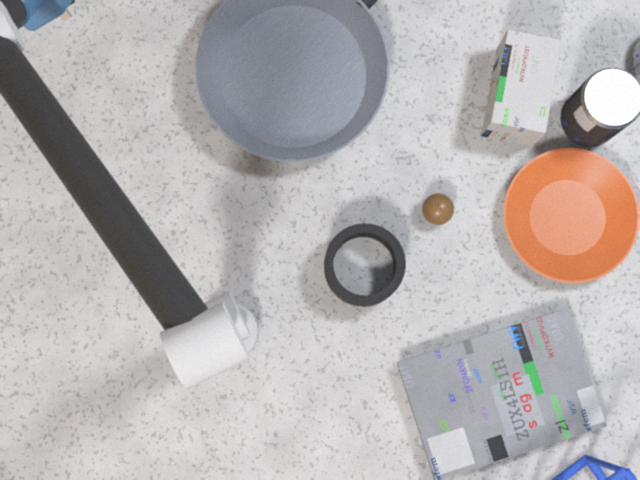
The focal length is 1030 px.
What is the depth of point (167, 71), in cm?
131.3
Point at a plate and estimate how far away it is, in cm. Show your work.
Location: (571, 215)
Edge pixels: (571, 148), (571, 282)
Size in the image = 282 − 148 = 134 px
Real size ≈ 16.7 cm
Distance from the camera = focal length × real size ÷ size in the image = 1030 × 16.7 ÷ 134 = 128.4 cm
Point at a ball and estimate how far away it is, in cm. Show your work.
Location: (438, 209)
Edge pixels: (422, 209), (453, 209)
Size in the image = 453 − 422 = 31 px
Real size ≈ 3.8 cm
Distance from the camera = focal length × real size ÷ size in the image = 1030 × 3.8 ÷ 31 = 126.3 cm
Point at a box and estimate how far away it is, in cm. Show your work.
Location: (521, 88)
Edge pixels: (512, 141), (531, 34)
Size in the image = √((531 − 512)² + (141 − 34)²) = 109 px
Real size ≈ 13.2 cm
Distance from the camera = focal length × real size ÷ size in the image = 1030 × 13.2 ÷ 109 = 124.7 cm
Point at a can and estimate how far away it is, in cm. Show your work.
Location: (601, 107)
Edge pixels: (580, 86), (623, 129)
Size in the image = √((623 − 580)² + (129 − 86)²) = 61 px
Real size ≈ 7.2 cm
Distance from the camera = focal length × real size ÷ size in the image = 1030 × 7.2 ÷ 61 = 121.6 cm
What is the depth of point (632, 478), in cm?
109.5
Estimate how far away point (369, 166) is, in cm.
130.0
